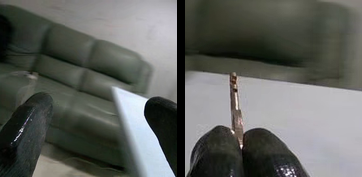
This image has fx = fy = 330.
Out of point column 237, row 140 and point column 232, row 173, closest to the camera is point column 232, row 173.
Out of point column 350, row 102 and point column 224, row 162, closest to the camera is point column 224, row 162.
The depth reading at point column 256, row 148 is 0.081 meters.
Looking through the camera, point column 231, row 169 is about 0.069 meters away.
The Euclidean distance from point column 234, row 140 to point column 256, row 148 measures 0.009 meters.
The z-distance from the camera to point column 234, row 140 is 0.088 meters.
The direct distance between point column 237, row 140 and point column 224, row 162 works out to 0.021 meters.
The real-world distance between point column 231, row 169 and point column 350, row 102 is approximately 0.839 meters.
